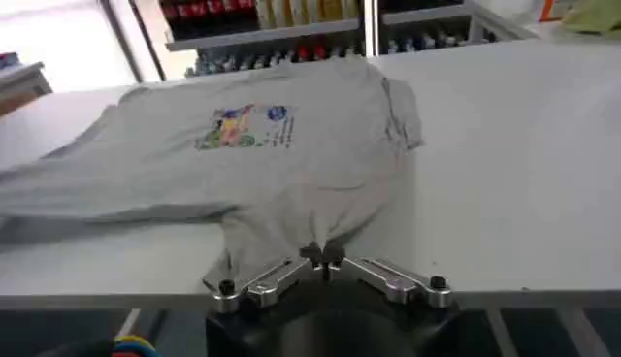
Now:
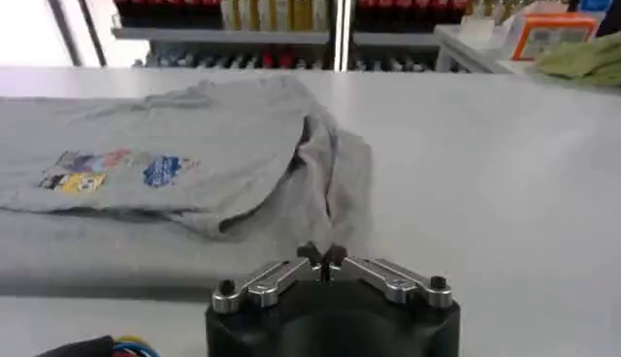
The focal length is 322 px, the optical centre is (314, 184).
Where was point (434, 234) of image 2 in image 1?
[435, 184]
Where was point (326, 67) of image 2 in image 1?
[359, 53]
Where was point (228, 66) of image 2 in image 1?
[267, 63]
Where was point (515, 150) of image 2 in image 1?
[521, 112]
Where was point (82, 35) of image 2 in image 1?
[143, 53]
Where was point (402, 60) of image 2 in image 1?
[434, 34]
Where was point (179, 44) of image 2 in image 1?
[223, 48]
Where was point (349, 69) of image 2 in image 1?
[381, 52]
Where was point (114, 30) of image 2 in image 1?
[167, 44]
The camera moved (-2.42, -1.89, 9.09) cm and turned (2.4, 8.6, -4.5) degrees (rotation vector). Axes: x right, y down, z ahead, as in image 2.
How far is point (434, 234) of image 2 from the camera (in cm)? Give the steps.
Match in image 1: (435, 184)
Lens distortion: small
Without the rotation = (435, 184) rotated by (-2.4, -8.6, 4.5) degrees = (382, 204)
Parallax in x = 382 - 434 = -52 px
Pixels from centre = 382 - 314 = 68 px
Depth = (focal length · move right - pixels from centre · move ahead) / parallax = (322 · (-2.42) - 68 · 9.09) / (-52) = (-779.24 - 618.12) / (-52) = -1397.36 / (-52) = 26.9 cm
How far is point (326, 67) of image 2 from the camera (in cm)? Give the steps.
Match in image 1: (359, 53)
Lens distortion: small
Without the rotation = (359, 53) rotated by (-2.4, -8.6, 4.5) degrees = (319, 72)
Parallax in x = 319 - 326 = -7 px, too small to triangulate
Estimated depth ≈ 140.3 cm
